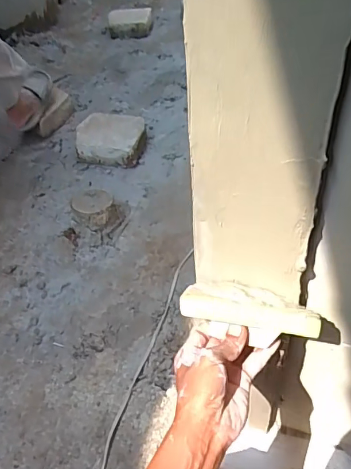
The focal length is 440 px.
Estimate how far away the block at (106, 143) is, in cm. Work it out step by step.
Endpoints: (75, 140), (146, 140)
Real span ≈ 24.2 cm
Apparent span = 146 − 75 = 71 px
Distance from the camera = focal length × real span / apparent span = 440 × 24.2 / 71 = 150.0 cm
